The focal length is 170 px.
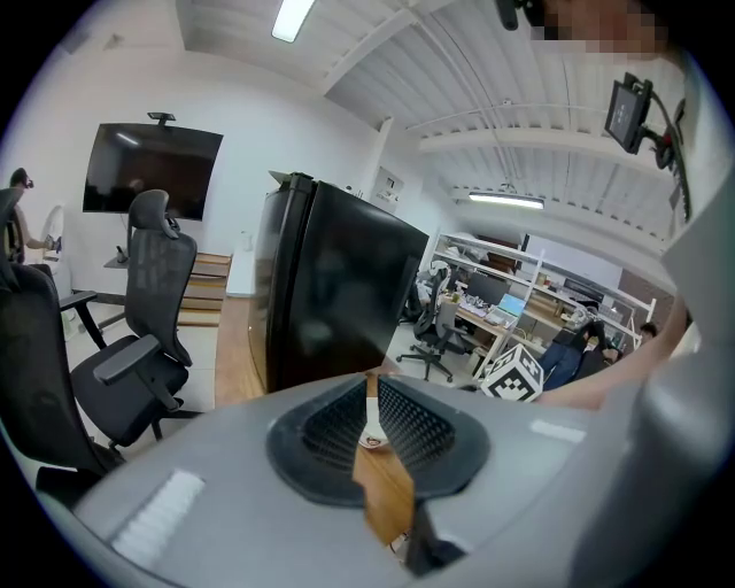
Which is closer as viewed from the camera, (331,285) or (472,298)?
(331,285)

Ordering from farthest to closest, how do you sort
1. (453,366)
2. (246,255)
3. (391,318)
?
1. (453,366)
2. (246,255)
3. (391,318)

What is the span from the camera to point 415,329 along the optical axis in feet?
6.086

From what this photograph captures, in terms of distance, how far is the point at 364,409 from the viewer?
0.102m

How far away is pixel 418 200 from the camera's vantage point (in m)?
2.685

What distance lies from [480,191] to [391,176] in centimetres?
217.1

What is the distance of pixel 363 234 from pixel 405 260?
15.6 centimetres

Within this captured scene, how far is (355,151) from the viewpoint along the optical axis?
178.7 cm

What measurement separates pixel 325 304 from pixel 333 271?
0.230ft

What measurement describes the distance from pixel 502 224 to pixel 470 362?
2984 mm

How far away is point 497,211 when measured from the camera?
9.849 feet

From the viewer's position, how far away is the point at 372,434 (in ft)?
0.906

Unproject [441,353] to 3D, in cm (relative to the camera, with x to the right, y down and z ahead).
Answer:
(81.1, 68.9, 183.1)

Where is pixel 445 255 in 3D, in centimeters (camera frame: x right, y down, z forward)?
(151.7, -75.7, 331.9)

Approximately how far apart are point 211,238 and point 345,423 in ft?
6.755

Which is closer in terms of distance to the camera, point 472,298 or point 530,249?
point 472,298

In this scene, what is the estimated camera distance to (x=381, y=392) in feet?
0.335

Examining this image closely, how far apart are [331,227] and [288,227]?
7.1 cm

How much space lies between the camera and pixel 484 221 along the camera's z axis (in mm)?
3363

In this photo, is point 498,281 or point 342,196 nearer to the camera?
point 342,196

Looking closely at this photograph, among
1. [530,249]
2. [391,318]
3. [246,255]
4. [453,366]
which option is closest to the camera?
[391,318]

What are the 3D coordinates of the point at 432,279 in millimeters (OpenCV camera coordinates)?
(638, -135, 1718)

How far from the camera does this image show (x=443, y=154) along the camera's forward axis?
86.09 inches
